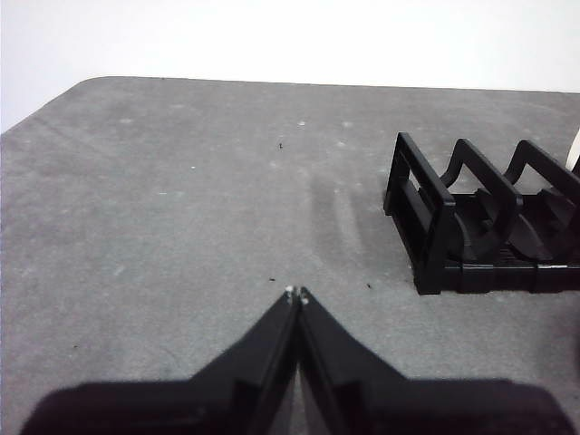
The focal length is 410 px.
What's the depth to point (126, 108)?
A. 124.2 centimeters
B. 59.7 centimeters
B
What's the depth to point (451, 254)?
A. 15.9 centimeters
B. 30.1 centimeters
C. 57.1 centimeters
B
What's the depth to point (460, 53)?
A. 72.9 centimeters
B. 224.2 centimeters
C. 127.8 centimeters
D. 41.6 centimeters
A
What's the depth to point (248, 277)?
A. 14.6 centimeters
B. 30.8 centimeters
B
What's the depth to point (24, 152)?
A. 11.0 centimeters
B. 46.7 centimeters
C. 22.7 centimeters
B
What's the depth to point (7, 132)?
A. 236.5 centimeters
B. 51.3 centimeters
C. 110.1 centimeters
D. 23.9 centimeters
B
